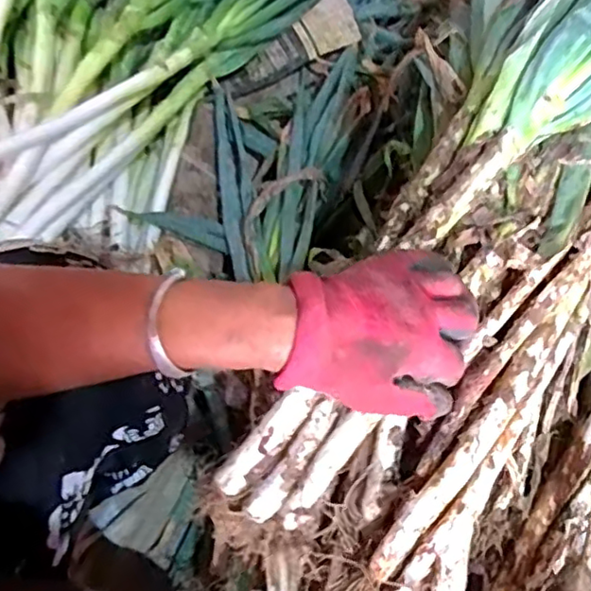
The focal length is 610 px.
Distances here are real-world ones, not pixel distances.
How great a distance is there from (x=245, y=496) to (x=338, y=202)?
0.425 metres

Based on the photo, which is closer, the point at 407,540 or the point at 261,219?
the point at 407,540

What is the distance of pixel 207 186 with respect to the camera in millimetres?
890

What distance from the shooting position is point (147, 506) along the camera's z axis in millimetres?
622

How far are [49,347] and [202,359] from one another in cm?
7.6

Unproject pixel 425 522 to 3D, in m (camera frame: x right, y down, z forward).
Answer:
(0.088, 0.153, 0.394)

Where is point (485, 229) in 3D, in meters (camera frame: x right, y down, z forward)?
(0.147, -0.051, 0.459)

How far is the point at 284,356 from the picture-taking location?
35.5 cm

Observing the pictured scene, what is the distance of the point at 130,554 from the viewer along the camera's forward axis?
2.058 feet

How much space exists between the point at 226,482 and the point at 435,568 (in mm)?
154

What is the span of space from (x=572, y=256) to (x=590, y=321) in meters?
0.057

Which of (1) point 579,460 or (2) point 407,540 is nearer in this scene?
(2) point 407,540

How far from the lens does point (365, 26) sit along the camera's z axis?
98.1cm

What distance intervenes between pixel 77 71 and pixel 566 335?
66.2 cm

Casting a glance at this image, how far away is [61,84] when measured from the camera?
2.710 feet

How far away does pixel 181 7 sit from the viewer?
903mm

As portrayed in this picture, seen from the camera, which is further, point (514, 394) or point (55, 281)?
point (514, 394)

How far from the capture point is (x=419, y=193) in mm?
475

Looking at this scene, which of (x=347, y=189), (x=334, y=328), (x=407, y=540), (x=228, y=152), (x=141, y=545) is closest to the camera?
(x=334, y=328)

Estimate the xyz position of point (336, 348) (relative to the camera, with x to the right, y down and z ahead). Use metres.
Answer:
(0.025, 0.031, 0.352)

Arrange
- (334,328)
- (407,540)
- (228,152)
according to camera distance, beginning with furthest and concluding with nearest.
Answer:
(228,152) → (407,540) → (334,328)

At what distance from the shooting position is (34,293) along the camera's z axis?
1.150 ft

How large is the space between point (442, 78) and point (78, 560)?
21.97 inches
